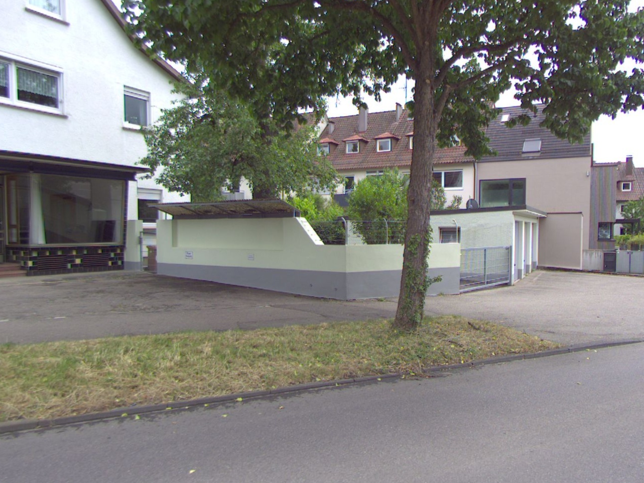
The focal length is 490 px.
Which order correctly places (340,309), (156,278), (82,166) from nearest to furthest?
(340,309) → (156,278) → (82,166)

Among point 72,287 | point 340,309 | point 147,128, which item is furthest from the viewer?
point 147,128

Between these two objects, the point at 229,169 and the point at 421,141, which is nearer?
the point at 421,141

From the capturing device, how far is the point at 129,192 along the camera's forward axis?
56.6 feet

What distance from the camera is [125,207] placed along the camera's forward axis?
17101 millimetres

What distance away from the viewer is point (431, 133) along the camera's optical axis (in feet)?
22.8

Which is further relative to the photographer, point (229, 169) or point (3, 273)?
point (3, 273)

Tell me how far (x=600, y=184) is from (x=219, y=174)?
92.8 feet

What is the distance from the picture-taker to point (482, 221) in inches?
640

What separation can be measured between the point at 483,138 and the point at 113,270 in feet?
35.0

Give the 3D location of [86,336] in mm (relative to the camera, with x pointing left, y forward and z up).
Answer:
(3208, 6808, -1248)

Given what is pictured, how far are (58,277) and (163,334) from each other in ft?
25.0

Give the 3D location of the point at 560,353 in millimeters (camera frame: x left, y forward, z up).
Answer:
(-3426, 6876, -1541)

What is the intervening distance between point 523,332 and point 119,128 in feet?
48.0

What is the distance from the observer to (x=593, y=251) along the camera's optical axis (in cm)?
2874

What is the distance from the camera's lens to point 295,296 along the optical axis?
10.9 meters

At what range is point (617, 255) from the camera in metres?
27.5

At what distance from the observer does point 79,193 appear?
59.6 ft

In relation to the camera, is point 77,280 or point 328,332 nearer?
point 328,332

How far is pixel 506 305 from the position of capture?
10779 millimetres

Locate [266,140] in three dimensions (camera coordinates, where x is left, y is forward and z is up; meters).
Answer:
(1.41, 12.69, 2.49)

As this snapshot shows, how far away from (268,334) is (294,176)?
26.2 ft

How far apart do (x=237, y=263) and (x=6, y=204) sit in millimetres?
6791
